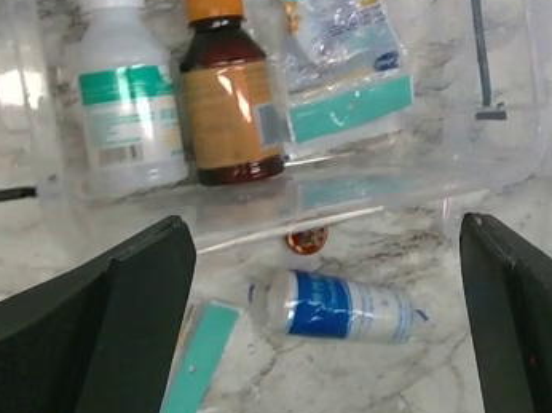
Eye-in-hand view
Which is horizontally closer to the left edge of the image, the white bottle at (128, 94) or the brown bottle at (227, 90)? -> The white bottle
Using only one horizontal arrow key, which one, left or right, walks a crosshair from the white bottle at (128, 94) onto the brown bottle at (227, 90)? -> Right
